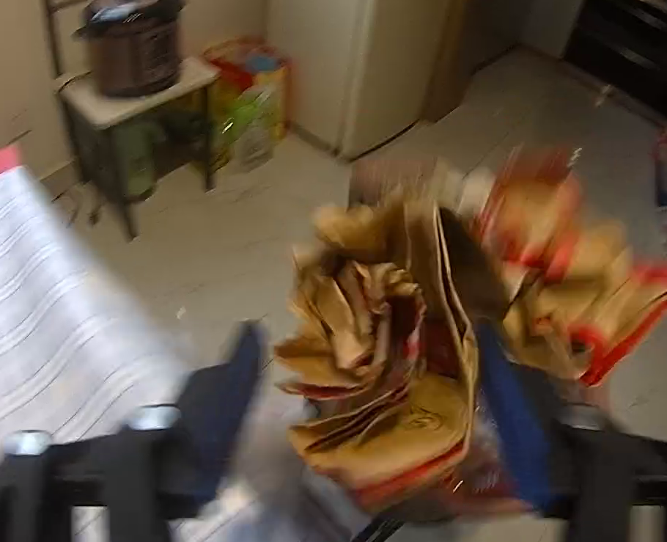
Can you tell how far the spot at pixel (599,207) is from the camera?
approx. 1.67 metres
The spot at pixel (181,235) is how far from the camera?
approx. 1.33 metres
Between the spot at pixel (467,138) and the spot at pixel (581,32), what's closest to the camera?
the spot at pixel (467,138)
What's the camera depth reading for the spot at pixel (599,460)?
approx. 0.06 metres
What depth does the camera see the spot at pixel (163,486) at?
approx. 0.07 metres
